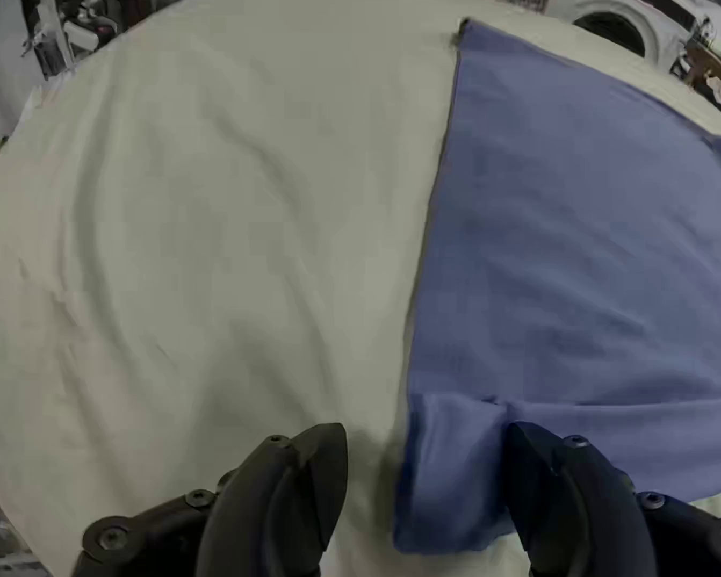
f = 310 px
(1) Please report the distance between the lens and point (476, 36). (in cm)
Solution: 21.7 centimeters
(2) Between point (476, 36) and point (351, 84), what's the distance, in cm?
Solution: 16.1 centimeters
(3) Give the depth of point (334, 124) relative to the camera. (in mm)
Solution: 157 millimeters
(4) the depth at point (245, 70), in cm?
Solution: 19.8 centimeters
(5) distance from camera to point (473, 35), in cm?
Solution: 21.7 centimeters
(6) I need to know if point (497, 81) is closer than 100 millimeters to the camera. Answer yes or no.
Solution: no
